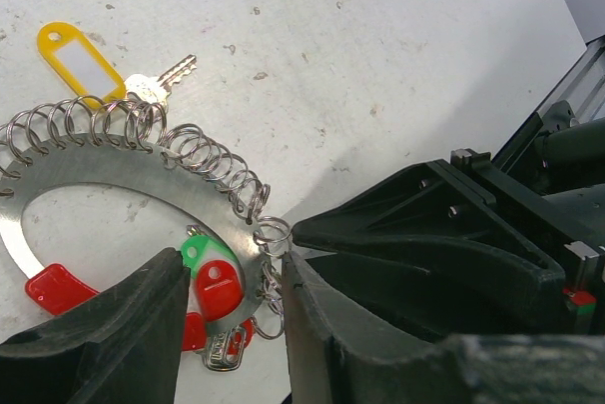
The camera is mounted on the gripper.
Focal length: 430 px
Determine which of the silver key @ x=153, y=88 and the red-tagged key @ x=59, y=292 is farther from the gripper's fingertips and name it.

The silver key.

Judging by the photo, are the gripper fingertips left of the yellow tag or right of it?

Right.

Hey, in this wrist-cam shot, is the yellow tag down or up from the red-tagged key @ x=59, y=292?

Up.

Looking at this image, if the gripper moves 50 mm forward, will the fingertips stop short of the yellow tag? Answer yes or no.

Yes.

